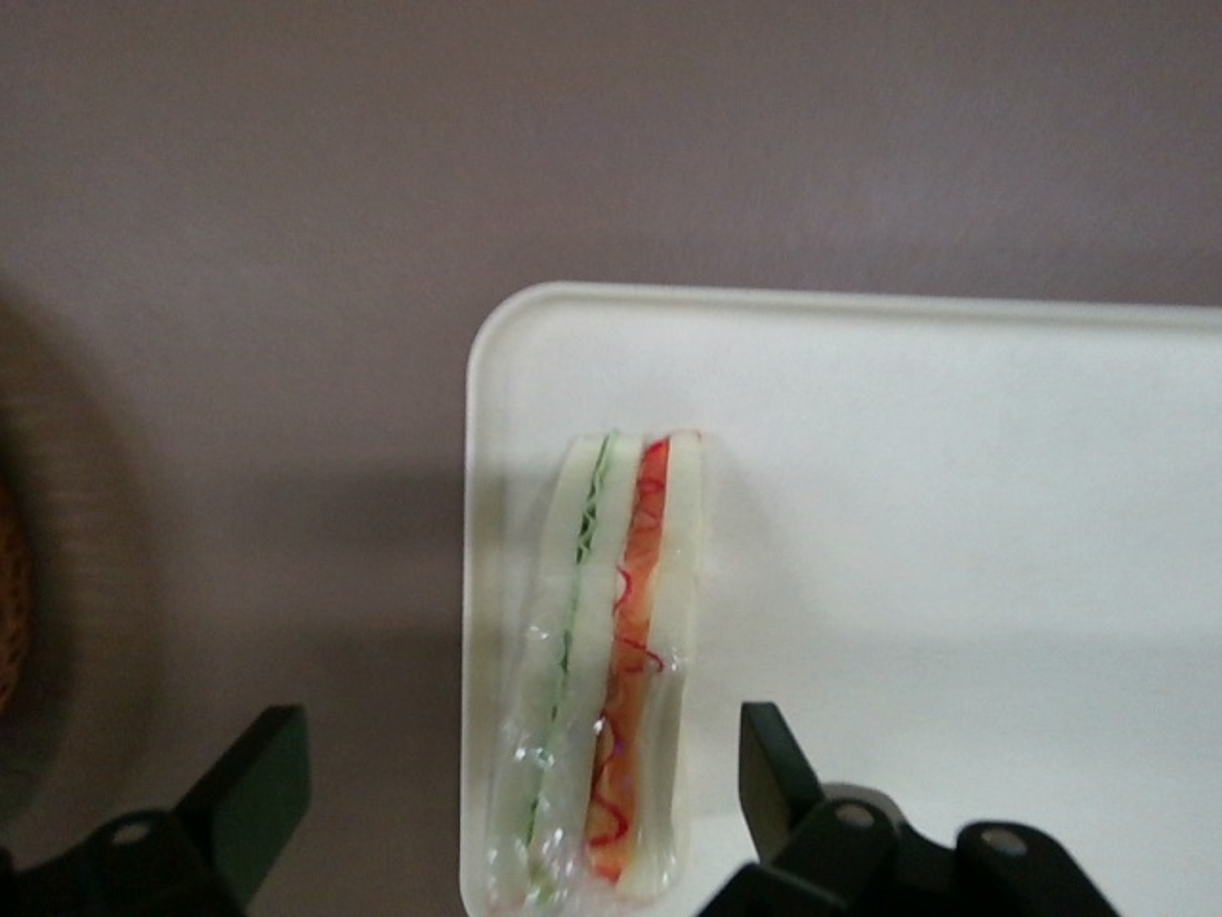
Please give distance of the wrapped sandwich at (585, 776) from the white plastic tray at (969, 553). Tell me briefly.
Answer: Just about 0.153 metres.
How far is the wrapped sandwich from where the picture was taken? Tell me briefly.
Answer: Roughly 0.226 metres.
